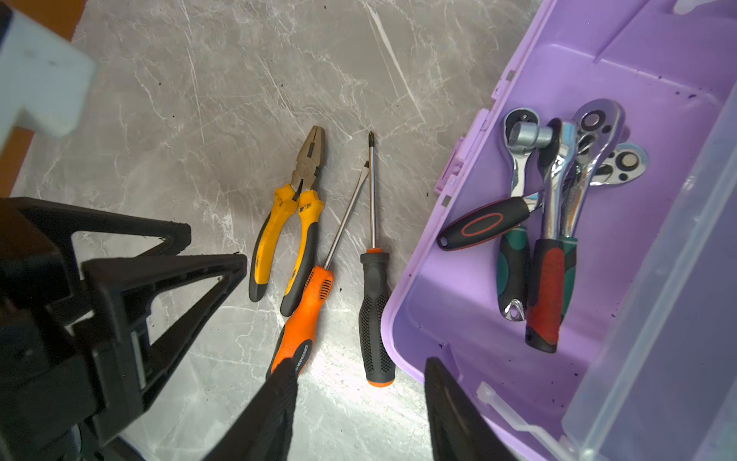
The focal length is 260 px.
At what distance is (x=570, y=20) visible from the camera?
193mm

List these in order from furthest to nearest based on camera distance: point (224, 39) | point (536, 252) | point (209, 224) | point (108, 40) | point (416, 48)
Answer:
point (108, 40) > point (224, 39) > point (209, 224) > point (416, 48) > point (536, 252)

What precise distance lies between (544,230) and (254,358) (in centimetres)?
26.6

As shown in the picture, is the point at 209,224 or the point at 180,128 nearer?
the point at 209,224

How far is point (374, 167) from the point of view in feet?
0.795

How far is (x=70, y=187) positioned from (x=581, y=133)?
1.782 feet

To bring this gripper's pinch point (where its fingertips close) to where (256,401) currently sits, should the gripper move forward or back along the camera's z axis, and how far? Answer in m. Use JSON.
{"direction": "back", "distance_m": 0.022}

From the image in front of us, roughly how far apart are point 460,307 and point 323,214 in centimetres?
14.2

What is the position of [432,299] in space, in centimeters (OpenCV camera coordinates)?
(6.0, 5.9, 21.6)

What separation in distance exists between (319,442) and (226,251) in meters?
0.188

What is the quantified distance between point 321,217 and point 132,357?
0.165 meters

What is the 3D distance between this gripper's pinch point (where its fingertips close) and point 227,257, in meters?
0.099

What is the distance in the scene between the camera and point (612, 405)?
106mm

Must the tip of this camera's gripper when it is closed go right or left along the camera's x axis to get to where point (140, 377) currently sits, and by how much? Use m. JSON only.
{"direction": "left", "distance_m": 0.091}

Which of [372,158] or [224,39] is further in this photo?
[224,39]

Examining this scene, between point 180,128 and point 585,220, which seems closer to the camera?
point 585,220

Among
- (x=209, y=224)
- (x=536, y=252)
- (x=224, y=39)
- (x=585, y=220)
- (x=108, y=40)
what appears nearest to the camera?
(x=536, y=252)

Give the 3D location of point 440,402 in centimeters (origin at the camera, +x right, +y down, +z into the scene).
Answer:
(2.4, 5.0, 7.7)

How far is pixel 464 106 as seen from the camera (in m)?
0.230

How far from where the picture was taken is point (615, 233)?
0.637 ft

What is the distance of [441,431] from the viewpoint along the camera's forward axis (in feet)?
0.258

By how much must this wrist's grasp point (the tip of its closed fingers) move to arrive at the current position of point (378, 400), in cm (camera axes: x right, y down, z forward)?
(1.7, 9.0, 12.5)

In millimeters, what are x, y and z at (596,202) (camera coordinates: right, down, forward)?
(183, -15, 199)

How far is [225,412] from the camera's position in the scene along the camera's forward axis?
0.816 feet

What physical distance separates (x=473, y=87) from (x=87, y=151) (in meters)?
0.459

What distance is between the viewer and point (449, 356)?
19.5 cm

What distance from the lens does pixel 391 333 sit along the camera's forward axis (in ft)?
0.502
